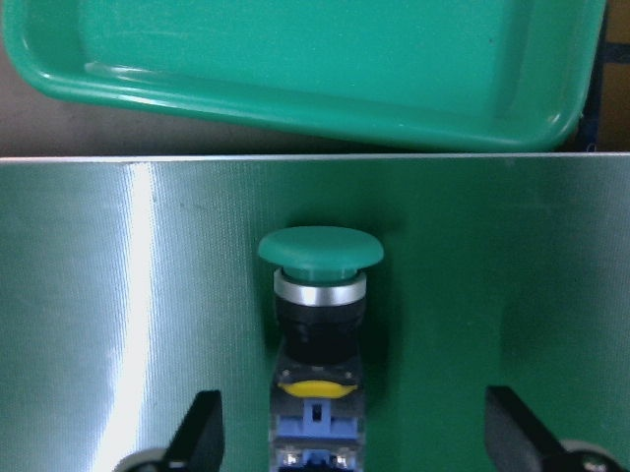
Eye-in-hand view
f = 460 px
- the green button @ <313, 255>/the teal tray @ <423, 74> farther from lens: the teal tray
